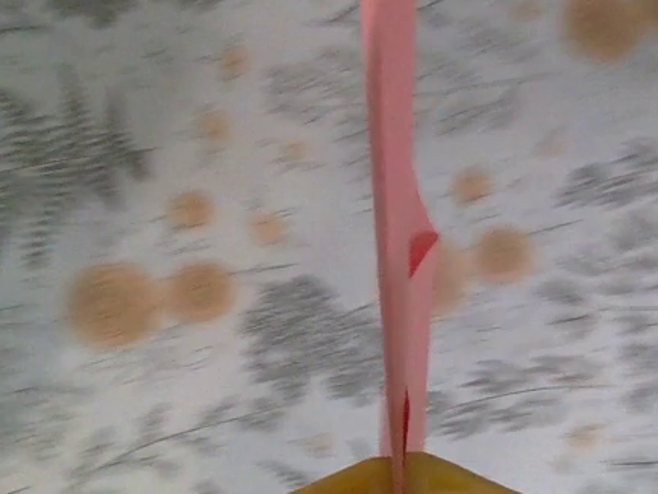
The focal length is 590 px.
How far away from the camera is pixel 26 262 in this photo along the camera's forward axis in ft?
0.944

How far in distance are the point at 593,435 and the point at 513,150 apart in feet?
0.490

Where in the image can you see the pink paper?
(391,131)

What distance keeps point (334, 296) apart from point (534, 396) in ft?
0.361

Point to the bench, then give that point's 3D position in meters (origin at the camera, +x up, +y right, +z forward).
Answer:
(126, 131), at (0.056, -0.097, 0.299)

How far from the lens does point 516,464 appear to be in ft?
0.900

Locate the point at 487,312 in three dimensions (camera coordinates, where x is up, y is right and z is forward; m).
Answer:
(-0.033, 0.079, 0.286)

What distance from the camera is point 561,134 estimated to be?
30.2 cm

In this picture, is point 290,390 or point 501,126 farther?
point 501,126

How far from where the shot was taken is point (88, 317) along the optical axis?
284 mm

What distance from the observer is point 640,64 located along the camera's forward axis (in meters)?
0.309

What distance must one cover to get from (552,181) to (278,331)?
15.9 cm

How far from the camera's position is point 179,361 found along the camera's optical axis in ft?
0.922

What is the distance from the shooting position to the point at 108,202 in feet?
0.961

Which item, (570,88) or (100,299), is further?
(570,88)

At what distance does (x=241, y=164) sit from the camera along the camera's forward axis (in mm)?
297

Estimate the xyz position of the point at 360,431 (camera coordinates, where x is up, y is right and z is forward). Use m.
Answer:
(-0.087, 0.015, 0.277)

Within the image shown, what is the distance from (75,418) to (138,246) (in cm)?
8.3
